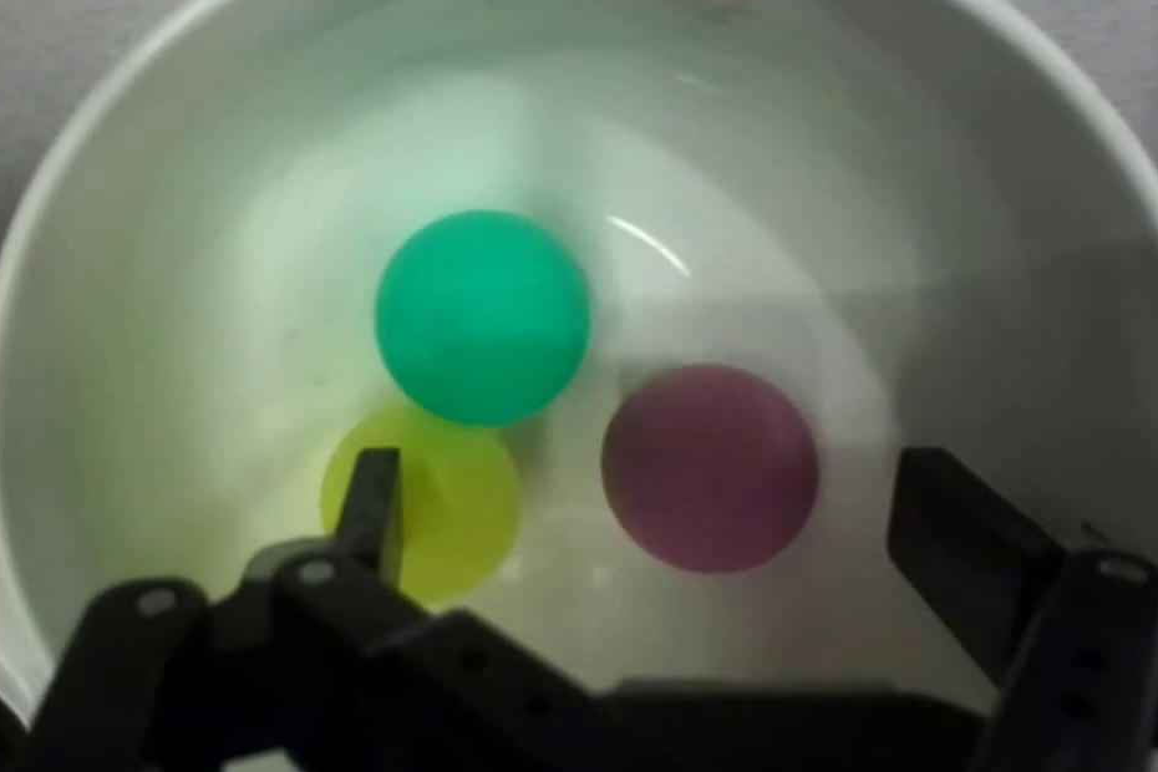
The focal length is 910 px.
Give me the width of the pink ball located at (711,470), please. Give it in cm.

4.4

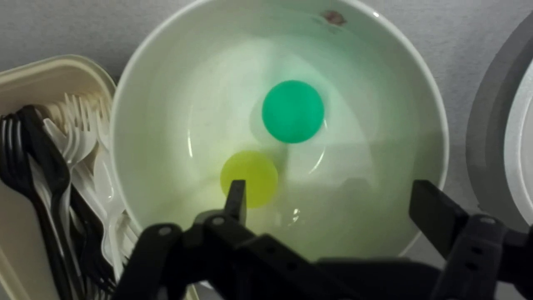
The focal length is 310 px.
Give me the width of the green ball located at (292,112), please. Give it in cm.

4.2

